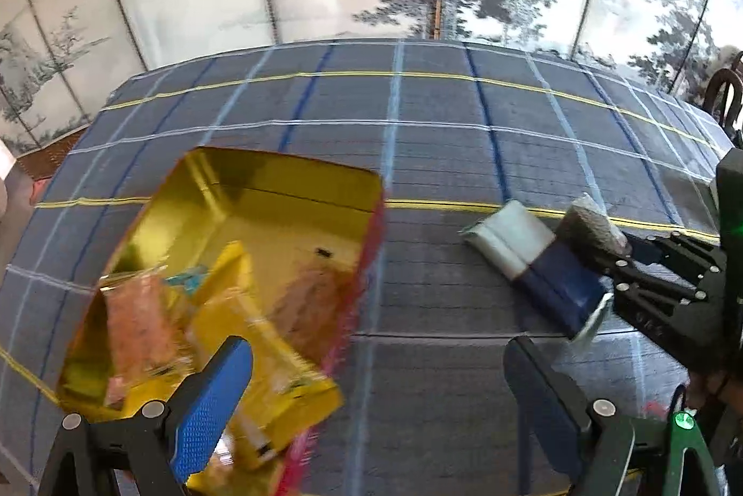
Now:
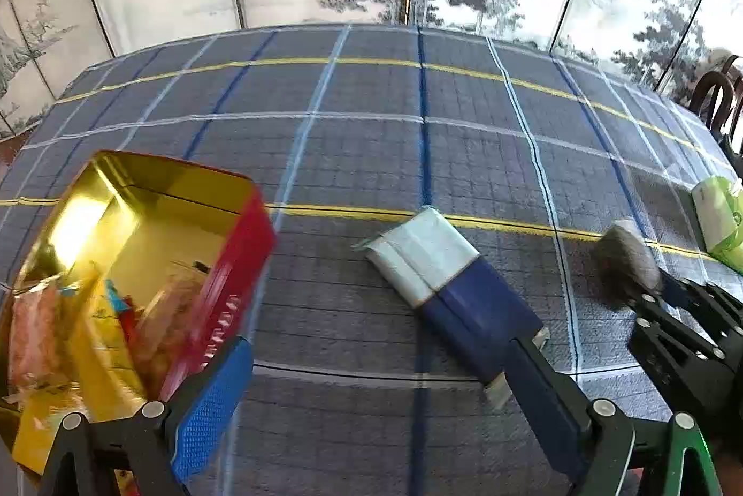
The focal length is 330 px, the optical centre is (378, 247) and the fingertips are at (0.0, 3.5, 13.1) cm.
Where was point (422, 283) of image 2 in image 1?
[518, 259]
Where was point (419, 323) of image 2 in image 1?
[517, 292]
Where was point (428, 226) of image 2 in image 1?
[515, 215]
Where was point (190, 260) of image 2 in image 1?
[311, 247]
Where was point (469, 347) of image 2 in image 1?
[559, 308]
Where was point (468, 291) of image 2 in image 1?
[552, 265]
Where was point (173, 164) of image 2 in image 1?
[289, 160]
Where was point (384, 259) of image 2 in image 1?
[486, 241]
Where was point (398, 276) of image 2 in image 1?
[499, 255]
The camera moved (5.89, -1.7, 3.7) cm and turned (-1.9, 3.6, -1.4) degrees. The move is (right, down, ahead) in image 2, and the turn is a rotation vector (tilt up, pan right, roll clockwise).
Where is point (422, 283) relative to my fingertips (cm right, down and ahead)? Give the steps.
Same point in image 1: (518, 259)
Lens distortion: too large to triangulate
Estimated depth ≈ 18.3 cm
Right of the camera = (x - centre x) · depth / focal length = (422 - 378) · 18.3 / 330 = 2.4 cm
Down from the camera = (y - centre y) · depth / focal length = (283 - 247) · 18.3 / 330 = 2.0 cm
Offset = (right, down, depth) - fingertips = (2.4, 2.0, 18.3) - (0.0, 3.5, 13.1) = (2.4, -1.5, 5.2) cm
Would closing now pinch that exact spot? no
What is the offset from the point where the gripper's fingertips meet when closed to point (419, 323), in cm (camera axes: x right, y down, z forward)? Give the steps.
Same point in image 1: (517, 292)
Lens distortion: too large to triangulate
Estimated depth ≈ 18.7 cm
Right of the camera = (x - centre x) · depth / focal length = (419 - 378) · 18.7 / 330 = 2.3 cm
Down from the camera = (y - centre y) · depth / focal length = (323 - 247) · 18.7 / 330 = 4.3 cm
Offset = (right, down, depth) - fingertips = (2.3, 4.3, 18.7) - (0.0, 3.5, 13.1) = (2.3, 0.8, 5.6) cm
Would closing now pinch that exact spot? no
